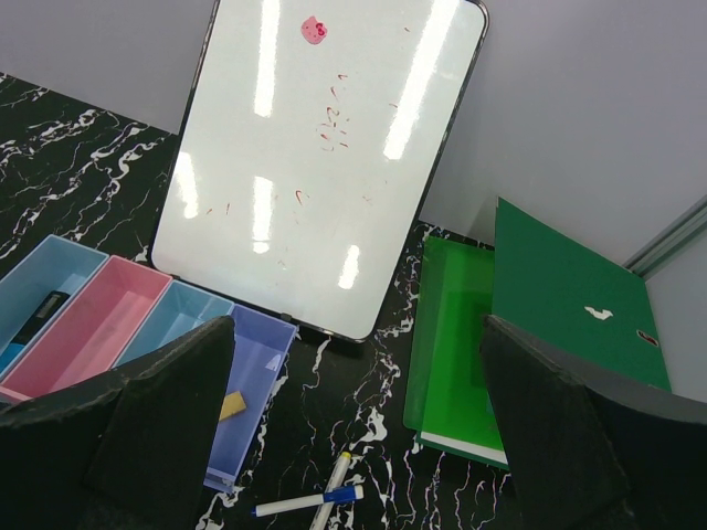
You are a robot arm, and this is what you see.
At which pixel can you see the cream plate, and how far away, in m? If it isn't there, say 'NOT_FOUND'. NOT_FOUND
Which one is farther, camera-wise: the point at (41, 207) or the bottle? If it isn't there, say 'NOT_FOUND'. NOT_FOUND
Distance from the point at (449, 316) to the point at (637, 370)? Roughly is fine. 0.24 m.
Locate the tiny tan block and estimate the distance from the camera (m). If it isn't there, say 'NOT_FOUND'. (233, 405), 0.47 m
